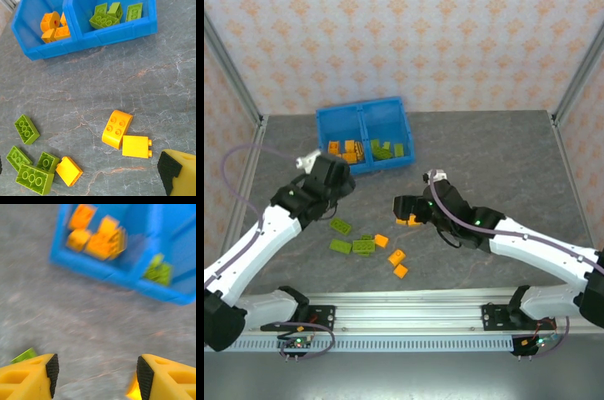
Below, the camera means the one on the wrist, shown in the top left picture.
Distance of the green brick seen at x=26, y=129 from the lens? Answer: 34.7 cm
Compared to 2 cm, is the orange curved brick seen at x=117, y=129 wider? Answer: yes
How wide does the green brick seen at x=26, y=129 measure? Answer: 3.7 cm
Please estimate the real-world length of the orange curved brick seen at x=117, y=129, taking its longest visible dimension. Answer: 6.1 cm
